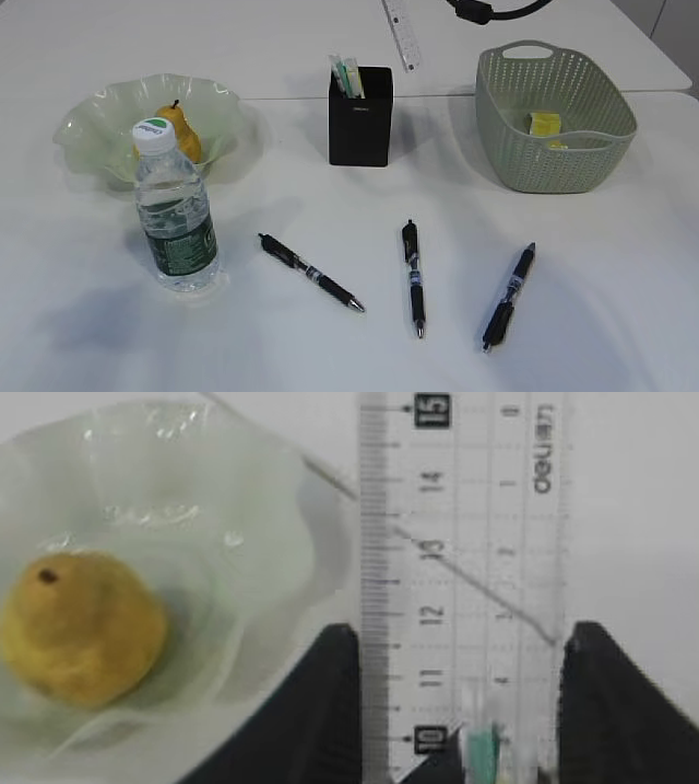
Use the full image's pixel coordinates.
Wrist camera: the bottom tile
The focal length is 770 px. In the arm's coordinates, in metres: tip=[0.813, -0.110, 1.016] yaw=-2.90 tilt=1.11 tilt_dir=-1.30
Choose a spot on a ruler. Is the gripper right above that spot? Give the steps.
Ruler: at (462, 593)
Spot straight below the gripper: (457, 647)
Gap right in the picture ≈ 0.002 m
Gap up in the picture ≈ 0.004 m
Picture right, in the arm's axes = (cos(yaw), sin(yaw)) = (cos(-2.90), sin(-2.90)) = (-0.971, -0.239)
Picture up, in the arm's axes = (-sin(yaw), cos(yaw)) = (0.239, -0.971)
Move = gap right × picture right + gap up × picture up = 0.002 × (-0.971, -0.239) + 0.004 × (0.239, -0.971) = (-0.001, -0.004) m
Goal = tip + move = (0.813, -0.110) + (-0.001, -0.004) = (0.812, -0.114) m
Length of the move = √((-0.001)² + (-0.004)²) = 0.004 m
Lined up (within 0.02 m)? 0.004 < 0.02, so yes
